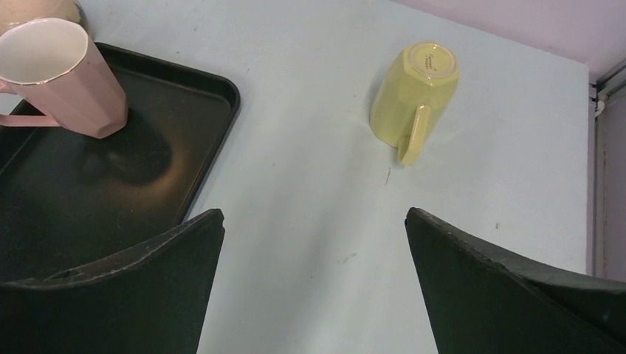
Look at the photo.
Operator: What's the lateral misalignment of the pink mug at (x=74, y=90) relative to the jaws (cm)?
Robot: 23.2 left
Operator: Is the tray at (x=97, y=195) at a distance of less than 14 cm from the tips of the gripper fingers?
Robot: No
Operator: The pink mug at (x=74, y=90): still ahead of the fingertips after they advance 40 cm in the direction they face?
Robot: No
